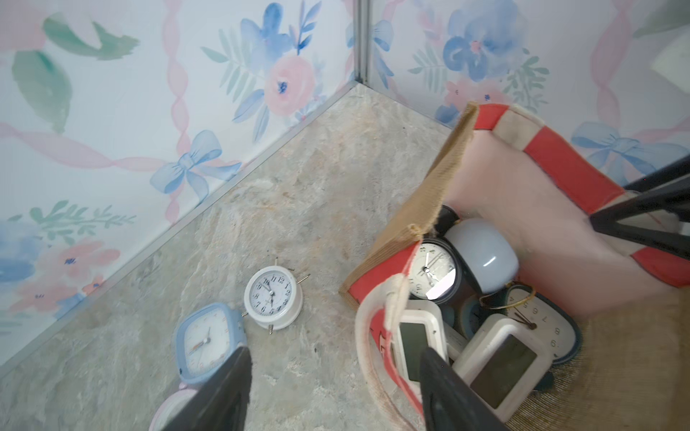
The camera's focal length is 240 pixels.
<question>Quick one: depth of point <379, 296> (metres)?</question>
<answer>0.185 m</answer>
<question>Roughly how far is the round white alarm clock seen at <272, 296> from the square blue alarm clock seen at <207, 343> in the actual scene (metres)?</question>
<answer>0.108 m</answer>
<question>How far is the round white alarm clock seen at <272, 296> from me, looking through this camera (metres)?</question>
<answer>0.373 m</answer>
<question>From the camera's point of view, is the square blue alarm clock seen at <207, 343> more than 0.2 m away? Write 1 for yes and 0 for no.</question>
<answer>1</answer>
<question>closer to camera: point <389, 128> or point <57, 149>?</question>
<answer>Point <57, 149></answer>
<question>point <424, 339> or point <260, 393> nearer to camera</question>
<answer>Point <424, 339></answer>
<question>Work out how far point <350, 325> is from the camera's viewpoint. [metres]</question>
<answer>0.381 m</answer>
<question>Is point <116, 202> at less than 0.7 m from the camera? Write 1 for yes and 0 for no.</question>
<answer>1</answer>
